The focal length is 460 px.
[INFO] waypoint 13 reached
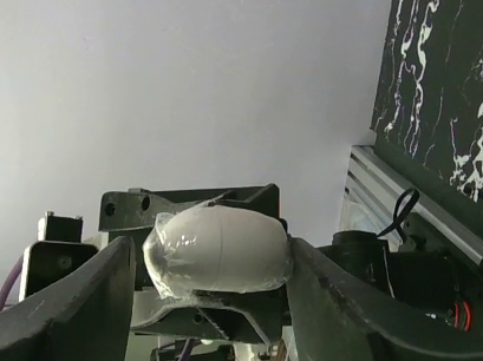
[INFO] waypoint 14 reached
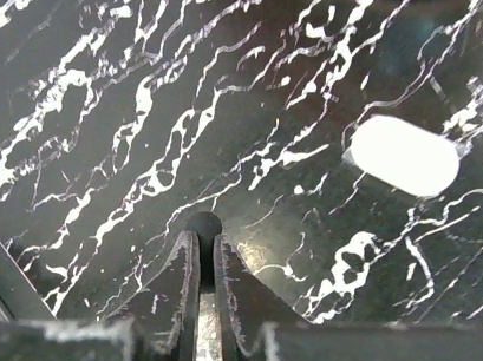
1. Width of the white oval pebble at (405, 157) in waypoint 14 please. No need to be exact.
The width of the white oval pebble at (405, 157) in waypoint 14 is 4 centimetres.
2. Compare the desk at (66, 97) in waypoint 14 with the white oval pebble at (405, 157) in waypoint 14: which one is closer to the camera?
Between the white oval pebble at (405, 157) in waypoint 14 and the desk at (66, 97) in waypoint 14, the nearer to the camera turns out to be the white oval pebble.
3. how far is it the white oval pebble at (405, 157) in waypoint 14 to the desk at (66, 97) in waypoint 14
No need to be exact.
The white oval pebble at (405, 157) in waypoint 14 and the desk at (66, 97) in waypoint 14 are 30 centimetres apart.
